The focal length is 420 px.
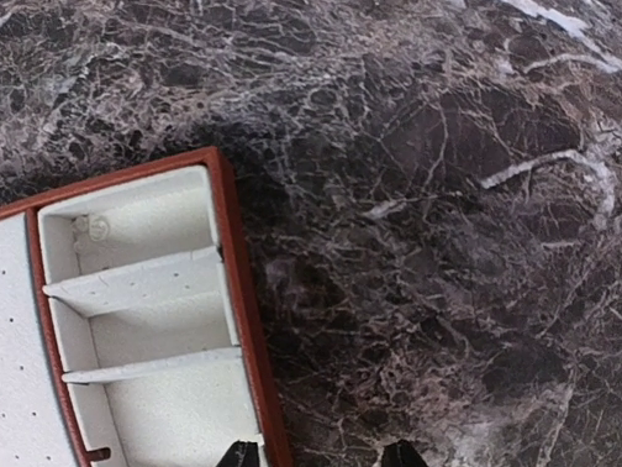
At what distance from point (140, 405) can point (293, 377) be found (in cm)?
5.0

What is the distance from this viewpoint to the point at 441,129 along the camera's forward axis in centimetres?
13.0

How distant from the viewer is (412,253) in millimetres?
127

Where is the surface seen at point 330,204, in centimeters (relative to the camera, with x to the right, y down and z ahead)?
(0.6, -0.9, 12.8)

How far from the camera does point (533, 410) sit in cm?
12.3

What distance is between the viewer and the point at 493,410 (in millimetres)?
123

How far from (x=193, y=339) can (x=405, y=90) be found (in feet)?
0.34

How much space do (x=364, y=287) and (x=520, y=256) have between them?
5.3 cm

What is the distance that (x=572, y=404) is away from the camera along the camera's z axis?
0.402ft

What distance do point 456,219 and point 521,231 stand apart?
24mm

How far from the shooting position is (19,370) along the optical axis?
102mm

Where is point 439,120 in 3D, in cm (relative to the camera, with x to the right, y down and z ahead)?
(4.2, -3.7, 13.0)

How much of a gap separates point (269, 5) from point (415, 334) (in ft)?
0.39

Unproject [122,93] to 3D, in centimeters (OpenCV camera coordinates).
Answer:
(-6.5, -4.8, 13.1)

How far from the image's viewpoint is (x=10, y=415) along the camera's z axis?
0.10 meters

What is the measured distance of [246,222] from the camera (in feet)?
0.42

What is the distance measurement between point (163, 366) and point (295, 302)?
44mm

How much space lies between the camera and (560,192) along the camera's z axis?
0.13m
